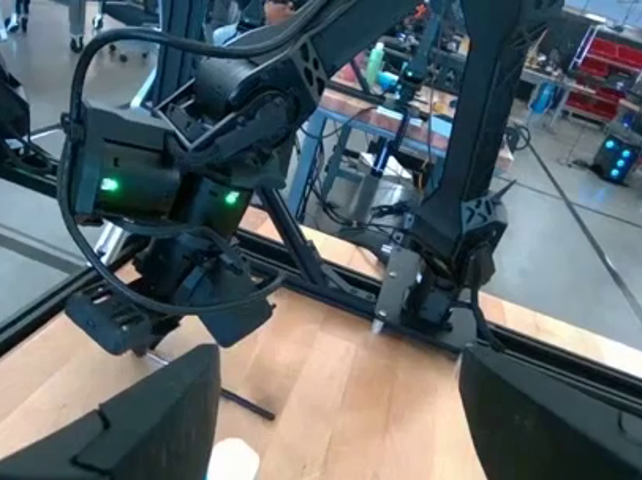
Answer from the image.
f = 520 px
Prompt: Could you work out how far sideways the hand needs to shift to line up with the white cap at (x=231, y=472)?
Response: Left 4.7 centimeters

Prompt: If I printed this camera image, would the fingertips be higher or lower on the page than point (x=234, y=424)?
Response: Higher

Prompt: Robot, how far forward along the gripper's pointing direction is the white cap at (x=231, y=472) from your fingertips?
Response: 12.9 centimeters

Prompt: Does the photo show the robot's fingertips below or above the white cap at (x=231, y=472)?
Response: Above

